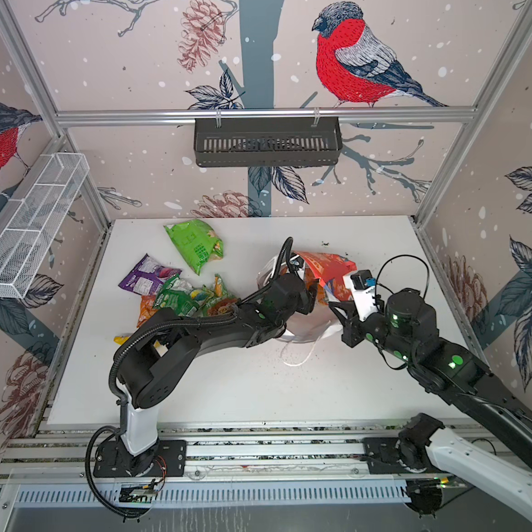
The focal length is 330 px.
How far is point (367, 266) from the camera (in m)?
1.08
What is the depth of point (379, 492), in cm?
70.7
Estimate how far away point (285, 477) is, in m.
0.73
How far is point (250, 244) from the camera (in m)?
1.13
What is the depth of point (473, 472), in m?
0.56
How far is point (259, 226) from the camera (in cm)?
123.9
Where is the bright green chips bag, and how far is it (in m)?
(200, 244), 1.064 m
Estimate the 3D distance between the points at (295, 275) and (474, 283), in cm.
60.4
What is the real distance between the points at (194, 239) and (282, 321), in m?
0.48
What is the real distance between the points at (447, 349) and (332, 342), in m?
0.22
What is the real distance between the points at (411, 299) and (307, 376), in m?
0.42
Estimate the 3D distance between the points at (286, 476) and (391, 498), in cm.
22.1
